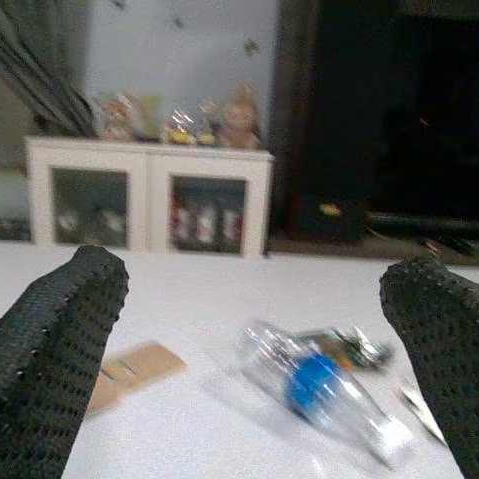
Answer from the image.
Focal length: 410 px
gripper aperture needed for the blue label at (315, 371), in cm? approx. 2.3 centimeters
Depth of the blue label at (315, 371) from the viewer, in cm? approx. 31.7 centimeters
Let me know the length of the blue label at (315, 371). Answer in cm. approx. 4.8 centimeters
